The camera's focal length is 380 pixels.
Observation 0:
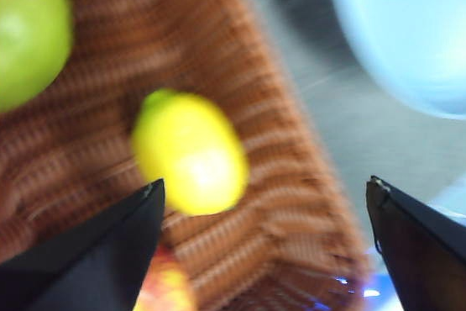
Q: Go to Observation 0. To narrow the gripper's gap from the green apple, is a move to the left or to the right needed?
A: left
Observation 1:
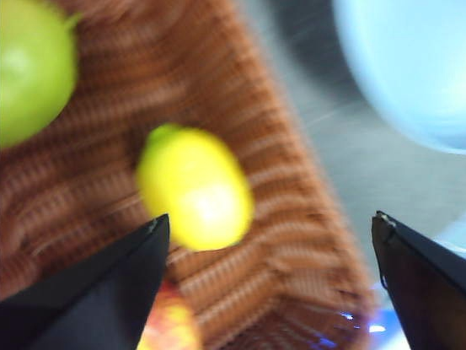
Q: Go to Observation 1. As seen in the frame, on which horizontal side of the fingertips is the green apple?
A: left
